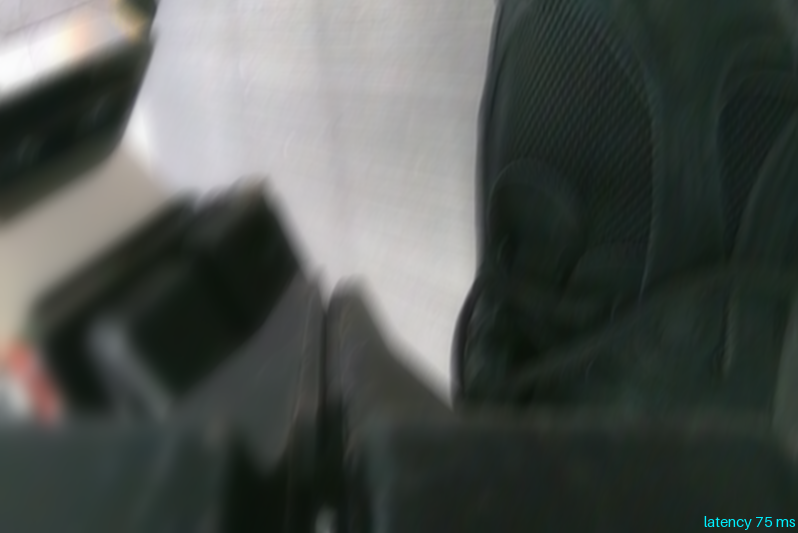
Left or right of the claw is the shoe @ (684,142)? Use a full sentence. Horizontally, the shoe @ (684,142) is offset from the gripper to the right.
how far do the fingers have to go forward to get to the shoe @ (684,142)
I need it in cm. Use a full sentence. Ignoring sideways offset, the shoe @ (684,142) is ahead of the fingertips along the gripper's pointing direction by 2.1 cm.
